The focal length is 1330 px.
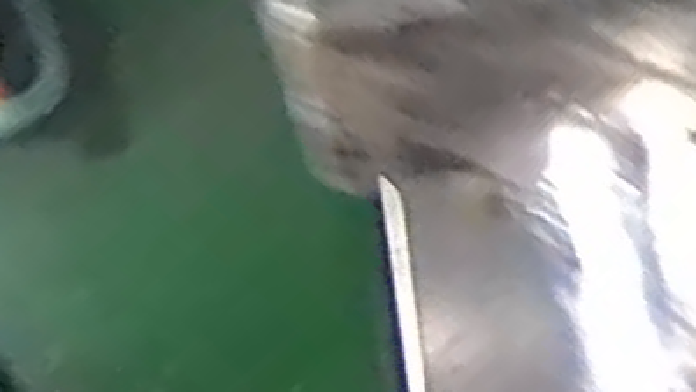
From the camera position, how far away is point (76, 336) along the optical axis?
0.935 m

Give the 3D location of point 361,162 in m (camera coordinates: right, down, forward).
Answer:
(0.003, -0.008, 0.331)

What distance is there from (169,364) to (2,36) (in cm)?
24.3

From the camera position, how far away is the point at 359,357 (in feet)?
2.962

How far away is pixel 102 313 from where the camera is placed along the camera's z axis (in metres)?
0.935

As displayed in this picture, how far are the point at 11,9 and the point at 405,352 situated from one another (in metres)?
0.352

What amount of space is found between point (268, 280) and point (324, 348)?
61mm

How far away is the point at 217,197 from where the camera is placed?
926 millimetres

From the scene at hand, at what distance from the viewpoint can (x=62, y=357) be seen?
36.70 inches

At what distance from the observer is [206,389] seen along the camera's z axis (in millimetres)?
920

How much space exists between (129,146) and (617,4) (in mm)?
725

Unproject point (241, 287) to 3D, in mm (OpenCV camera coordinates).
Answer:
(-71, 63, 922)

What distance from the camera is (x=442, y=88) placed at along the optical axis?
10.91 inches

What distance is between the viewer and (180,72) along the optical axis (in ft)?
3.207

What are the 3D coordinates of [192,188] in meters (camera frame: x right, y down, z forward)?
(-0.105, -0.004, 0.933)

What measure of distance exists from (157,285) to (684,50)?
2.306ft

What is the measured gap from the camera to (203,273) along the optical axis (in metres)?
0.926

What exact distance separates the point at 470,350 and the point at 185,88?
0.907ft
